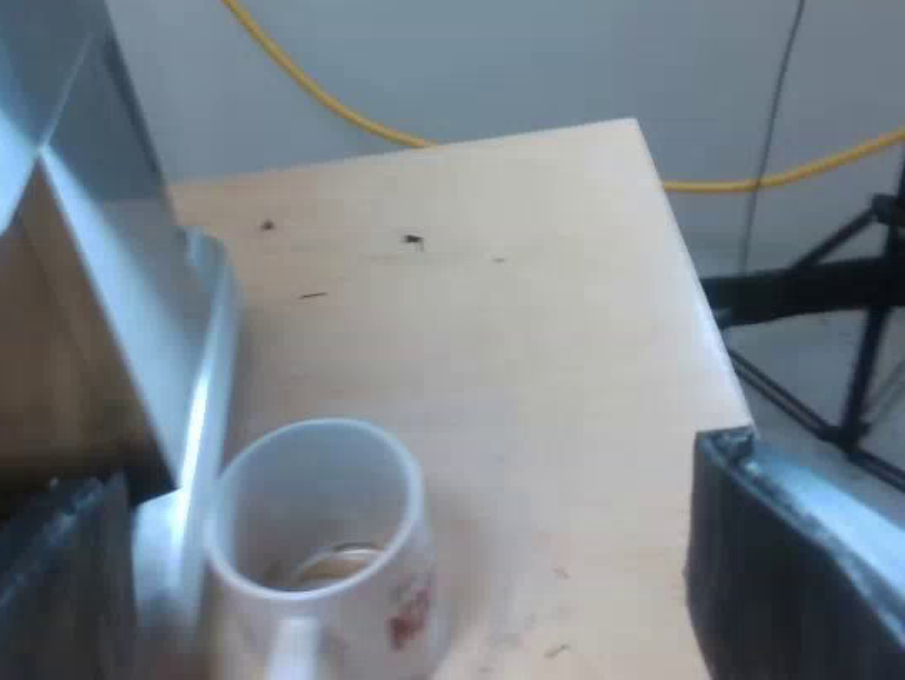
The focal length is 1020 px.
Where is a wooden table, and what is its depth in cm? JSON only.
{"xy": [505, 331], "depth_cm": 55.7}
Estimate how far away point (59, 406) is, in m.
0.42
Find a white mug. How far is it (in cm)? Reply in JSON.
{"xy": [321, 547], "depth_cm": 42.8}
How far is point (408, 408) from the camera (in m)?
0.53
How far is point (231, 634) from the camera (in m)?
0.45
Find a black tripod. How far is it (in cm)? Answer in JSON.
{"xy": [839, 296], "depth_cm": 123.9}
